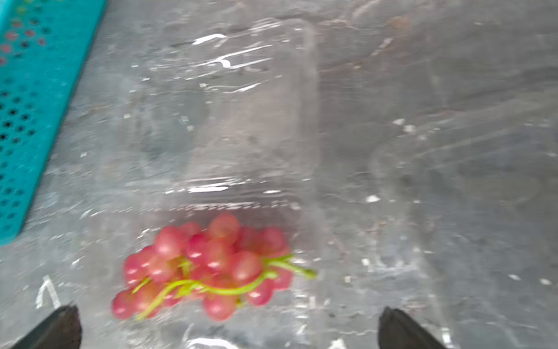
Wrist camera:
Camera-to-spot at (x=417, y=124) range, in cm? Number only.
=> 22.6
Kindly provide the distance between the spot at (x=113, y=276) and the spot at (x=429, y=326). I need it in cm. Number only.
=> 23.1
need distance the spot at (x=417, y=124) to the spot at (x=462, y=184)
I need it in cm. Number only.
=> 4.4
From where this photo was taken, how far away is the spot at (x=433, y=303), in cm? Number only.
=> 20.8
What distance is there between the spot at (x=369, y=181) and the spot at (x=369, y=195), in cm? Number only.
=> 0.9
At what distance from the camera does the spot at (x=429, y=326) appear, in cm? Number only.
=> 20.6
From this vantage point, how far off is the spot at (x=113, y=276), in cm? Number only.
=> 25.2
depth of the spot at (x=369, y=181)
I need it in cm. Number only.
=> 22.6
